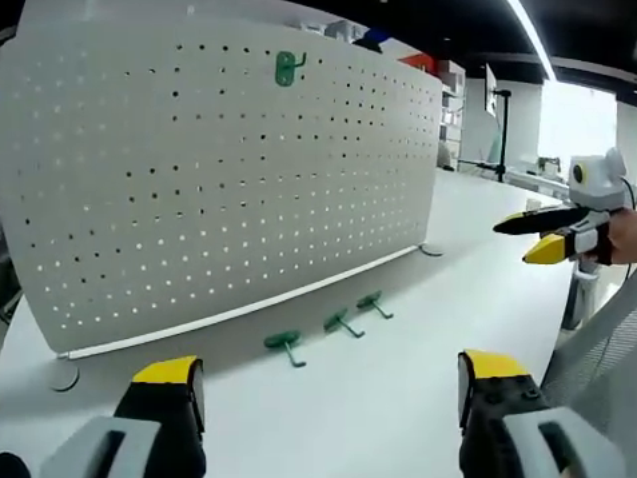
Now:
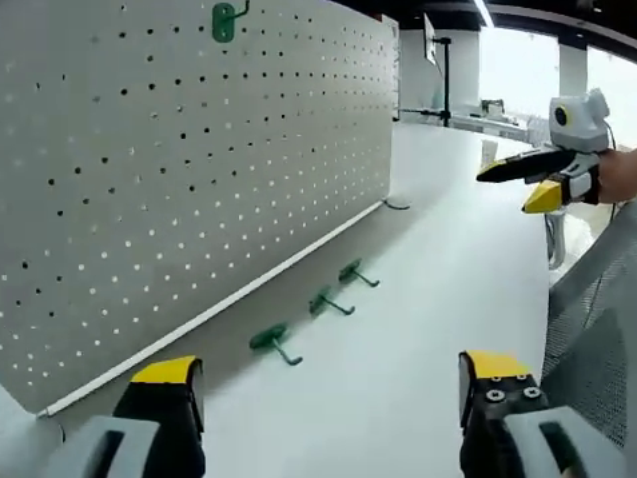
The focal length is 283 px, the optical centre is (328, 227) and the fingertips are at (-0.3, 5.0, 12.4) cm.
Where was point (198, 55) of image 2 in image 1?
[261, 95]
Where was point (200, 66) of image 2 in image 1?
[263, 104]
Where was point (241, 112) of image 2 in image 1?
[293, 147]
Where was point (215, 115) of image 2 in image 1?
[271, 147]
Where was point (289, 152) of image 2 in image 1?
[331, 188]
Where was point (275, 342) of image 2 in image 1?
[287, 346]
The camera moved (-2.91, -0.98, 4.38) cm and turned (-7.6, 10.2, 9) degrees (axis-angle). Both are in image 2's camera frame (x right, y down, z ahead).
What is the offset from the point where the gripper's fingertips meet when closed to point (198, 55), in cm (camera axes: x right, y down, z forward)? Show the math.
Match in image 1: (261, 95)
Lens distortion: too large to triangulate
Depth by eye: about 20.5 cm
Right of the camera: about -12.0 cm
Down from the camera: about -15.9 cm
Offset = (right, down, depth) - fingertips = (-12.0, -15.9, 20.5) - (-0.3, 5.0, 12.4) = (-11.7, -20.9, 8.1) cm
Between the fingers? no
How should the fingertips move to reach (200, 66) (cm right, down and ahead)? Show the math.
Match in image 1: (263, 104)
Lens distortion: too large to triangulate
Depth by eye: about 21.2 cm
Right of the camera: about -11.8 cm
Down from the camera: about -15.0 cm
Offset = (right, down, depth) - fingertips = (-11.8, -15.0, 21.2) - (-0.3, 5.0, 12.4) = (-11.5, -20.0, 8.8) cm
Between the fingers? no
